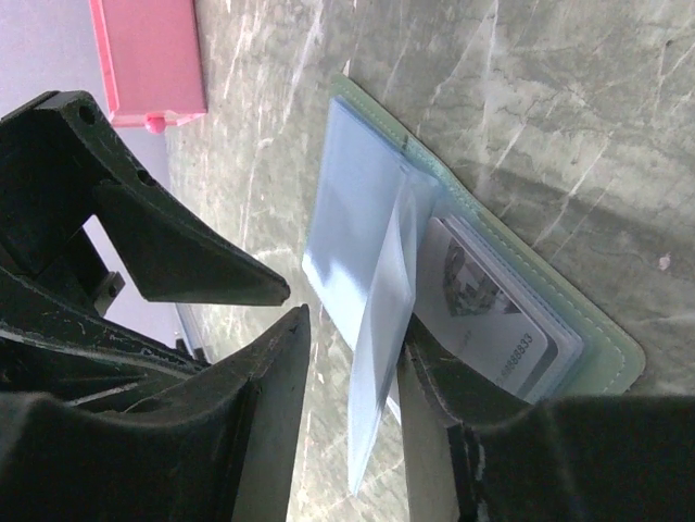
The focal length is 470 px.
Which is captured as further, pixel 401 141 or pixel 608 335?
pixel 401 141

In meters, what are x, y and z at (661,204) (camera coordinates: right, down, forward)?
(0.065, -0.012, 0.094)

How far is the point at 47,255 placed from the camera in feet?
0.615

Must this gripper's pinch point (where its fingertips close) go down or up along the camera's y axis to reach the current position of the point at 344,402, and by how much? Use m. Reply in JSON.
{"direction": "down", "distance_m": 0.059}

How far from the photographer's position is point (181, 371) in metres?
0.166

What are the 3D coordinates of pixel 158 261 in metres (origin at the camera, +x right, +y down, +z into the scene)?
(-0.087, 0.000, 0.220)

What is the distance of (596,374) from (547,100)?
0.069 meters

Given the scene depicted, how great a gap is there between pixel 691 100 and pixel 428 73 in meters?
0.083

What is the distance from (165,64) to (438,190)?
35.3 cm

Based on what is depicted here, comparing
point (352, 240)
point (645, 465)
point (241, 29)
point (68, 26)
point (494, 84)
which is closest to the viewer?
point (645, 465)

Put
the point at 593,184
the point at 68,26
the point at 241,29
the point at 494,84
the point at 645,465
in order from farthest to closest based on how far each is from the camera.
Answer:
the point at 68,26
the point at 241,29
the point at 494,84
the point at 593,184
the point at 645,465

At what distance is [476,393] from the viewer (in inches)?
3.13

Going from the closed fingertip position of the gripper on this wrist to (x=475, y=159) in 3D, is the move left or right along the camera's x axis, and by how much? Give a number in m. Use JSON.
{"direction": "right", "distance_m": 0.037}

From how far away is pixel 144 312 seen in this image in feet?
2.736

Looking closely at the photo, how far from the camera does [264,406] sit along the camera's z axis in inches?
3.39

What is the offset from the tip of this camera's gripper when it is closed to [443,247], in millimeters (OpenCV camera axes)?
(30, -22, 3)

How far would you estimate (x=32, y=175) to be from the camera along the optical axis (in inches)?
7.22

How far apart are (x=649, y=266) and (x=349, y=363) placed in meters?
0.166

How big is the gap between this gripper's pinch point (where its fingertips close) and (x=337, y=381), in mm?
121

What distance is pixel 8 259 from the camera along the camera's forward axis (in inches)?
6.89

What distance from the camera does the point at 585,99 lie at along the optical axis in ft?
0.345

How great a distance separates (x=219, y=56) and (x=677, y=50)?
1.123 ft

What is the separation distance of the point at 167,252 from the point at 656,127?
0.191 meters

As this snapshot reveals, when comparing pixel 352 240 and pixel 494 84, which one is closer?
pixel 494 84

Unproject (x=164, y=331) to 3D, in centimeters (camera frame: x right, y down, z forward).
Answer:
(-33.2, 12.7, 87.2)

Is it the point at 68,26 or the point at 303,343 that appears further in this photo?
the point at 68,26

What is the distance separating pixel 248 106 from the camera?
32.3 centimetres
